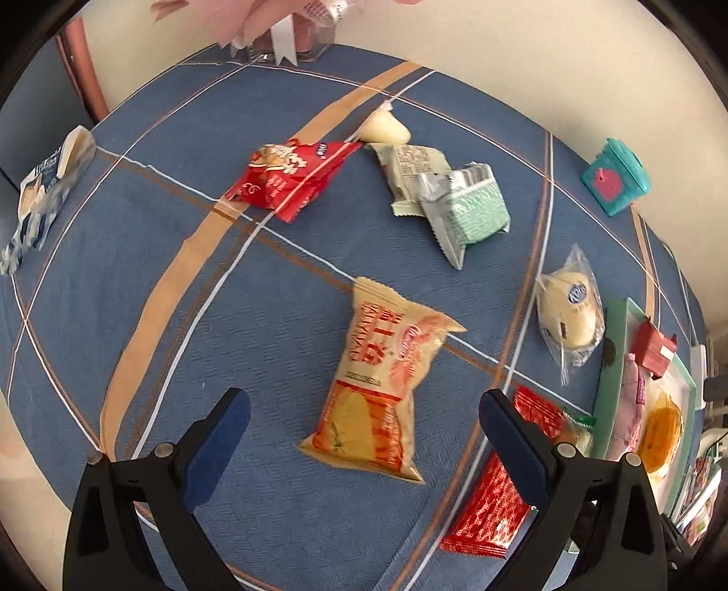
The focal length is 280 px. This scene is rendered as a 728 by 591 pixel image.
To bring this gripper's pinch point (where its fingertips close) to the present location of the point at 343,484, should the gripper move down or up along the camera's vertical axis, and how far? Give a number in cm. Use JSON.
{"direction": "down", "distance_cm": 6.4}

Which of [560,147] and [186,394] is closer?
[186,394]

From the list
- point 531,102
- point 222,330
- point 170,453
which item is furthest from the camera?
point 531,102

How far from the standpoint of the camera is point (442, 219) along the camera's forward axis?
0.172 m

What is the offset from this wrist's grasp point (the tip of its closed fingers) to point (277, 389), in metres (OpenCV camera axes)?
(-0.048, 0.009, 0.020)

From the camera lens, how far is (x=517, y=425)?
0.078 meters

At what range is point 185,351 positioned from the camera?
148mm

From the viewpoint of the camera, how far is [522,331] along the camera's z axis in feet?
0.591

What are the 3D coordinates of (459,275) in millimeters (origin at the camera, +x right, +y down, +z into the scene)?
(68, -26, 186)

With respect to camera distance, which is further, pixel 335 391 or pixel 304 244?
pixel 304 244

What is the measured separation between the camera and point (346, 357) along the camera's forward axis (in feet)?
0.439

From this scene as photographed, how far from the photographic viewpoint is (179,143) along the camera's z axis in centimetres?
19.7

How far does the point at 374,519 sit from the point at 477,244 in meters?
0.202

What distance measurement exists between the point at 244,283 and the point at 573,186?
1.219 feet

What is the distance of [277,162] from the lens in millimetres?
146

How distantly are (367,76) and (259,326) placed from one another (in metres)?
0.330

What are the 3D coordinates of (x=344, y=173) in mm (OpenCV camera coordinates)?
(-14, -108, 200)

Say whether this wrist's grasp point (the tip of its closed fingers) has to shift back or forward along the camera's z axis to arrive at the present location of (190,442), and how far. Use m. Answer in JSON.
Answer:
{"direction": "back", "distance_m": 0.064}

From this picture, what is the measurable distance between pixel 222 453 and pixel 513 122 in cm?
43.3

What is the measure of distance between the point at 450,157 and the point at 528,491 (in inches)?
10.01

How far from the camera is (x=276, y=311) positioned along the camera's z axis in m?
0.163

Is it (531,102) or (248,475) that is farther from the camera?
(531,102)

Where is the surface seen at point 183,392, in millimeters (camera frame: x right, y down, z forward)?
(-109, 49, 141)

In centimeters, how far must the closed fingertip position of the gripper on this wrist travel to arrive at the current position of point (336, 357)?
3.4

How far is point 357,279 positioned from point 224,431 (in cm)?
11.0

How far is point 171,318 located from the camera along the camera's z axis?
15.2 centimetres

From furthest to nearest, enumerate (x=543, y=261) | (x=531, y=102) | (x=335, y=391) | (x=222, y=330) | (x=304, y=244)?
(x=531, y=102)
(x=543, y=261)
(x=304, y=244)
(x=222, y=330)
(x=335, y=391)
